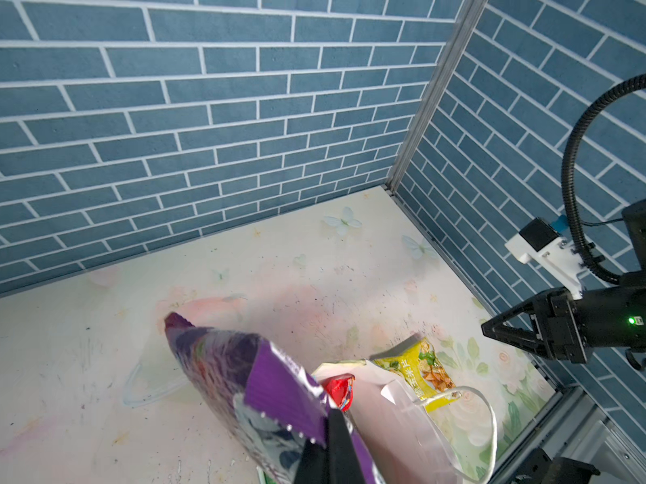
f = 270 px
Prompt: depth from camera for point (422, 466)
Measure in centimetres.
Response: About 30.0 centimetres.

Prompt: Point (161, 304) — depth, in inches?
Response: It's 22.0 inches away.

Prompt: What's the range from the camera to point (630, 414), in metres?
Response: Somewhere near 0.550 metres.

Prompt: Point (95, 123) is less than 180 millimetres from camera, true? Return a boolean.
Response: false

